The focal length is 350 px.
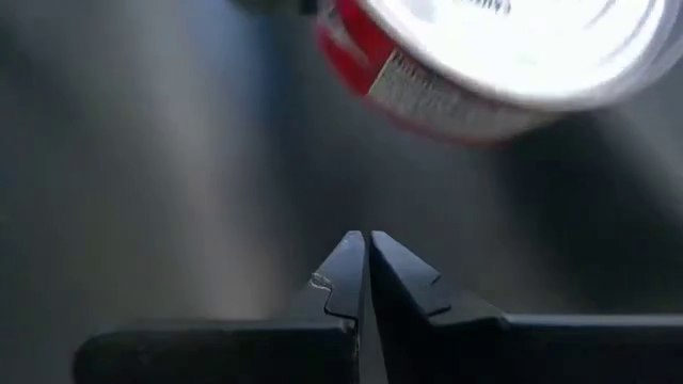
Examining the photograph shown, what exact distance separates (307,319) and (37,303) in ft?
0.67

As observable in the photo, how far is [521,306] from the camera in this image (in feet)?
0.72

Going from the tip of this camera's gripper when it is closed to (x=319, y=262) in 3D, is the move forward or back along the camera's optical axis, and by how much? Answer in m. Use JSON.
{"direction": "forward", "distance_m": 0.104}

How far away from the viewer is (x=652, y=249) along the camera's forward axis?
0.827 ft

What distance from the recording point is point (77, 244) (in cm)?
19.7

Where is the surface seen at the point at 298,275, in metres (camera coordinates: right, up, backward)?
(-0.026, -0.050, -0.208)

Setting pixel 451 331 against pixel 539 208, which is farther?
pixel 539 208

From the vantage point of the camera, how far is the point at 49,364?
0.565ft

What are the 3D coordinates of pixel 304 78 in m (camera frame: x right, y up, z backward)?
(-0.028, 0.089, -0.270)

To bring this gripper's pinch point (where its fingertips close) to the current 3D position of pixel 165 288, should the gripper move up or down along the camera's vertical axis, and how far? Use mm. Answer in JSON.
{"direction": "down", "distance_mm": 36}

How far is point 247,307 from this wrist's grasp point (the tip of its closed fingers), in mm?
118

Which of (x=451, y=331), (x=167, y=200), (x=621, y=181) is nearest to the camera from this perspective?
(x=451, y=331)

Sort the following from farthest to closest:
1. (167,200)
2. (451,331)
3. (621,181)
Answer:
(621,181) > (167,200) > (451,331)

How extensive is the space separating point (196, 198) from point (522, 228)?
0.22 metres

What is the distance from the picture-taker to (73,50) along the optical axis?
25.0 centimetres

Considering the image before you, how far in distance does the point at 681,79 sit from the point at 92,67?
52.2cm

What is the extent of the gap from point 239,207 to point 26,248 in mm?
118

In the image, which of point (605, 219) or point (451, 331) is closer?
point (451, 331)

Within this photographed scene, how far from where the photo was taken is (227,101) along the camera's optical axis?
0.823 feet

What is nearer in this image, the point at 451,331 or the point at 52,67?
the point at 451,331

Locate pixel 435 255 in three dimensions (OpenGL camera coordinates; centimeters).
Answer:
(6.2, -4.1, -22.6)

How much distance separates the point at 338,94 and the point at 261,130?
67 millimetres

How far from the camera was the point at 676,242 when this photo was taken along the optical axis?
25.7 cm

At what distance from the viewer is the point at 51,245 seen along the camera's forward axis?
194mm

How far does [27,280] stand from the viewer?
0.610 ft

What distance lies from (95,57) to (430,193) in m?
0.26

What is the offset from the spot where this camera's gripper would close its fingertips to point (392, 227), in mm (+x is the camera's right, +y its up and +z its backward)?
(23, -5, -120)
